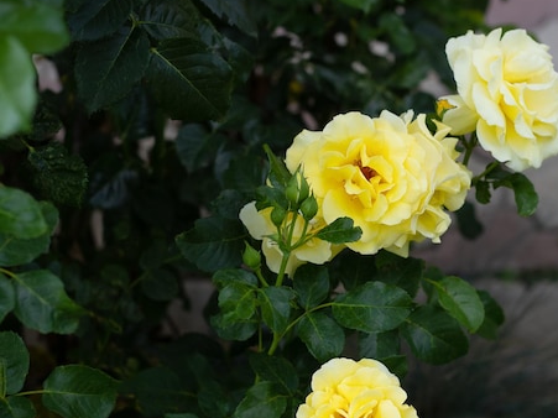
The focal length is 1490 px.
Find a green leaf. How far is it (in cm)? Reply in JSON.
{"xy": [111, 67], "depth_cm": 72.8}
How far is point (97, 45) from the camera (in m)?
0.735
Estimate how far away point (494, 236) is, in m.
1.491
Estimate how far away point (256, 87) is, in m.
1.014
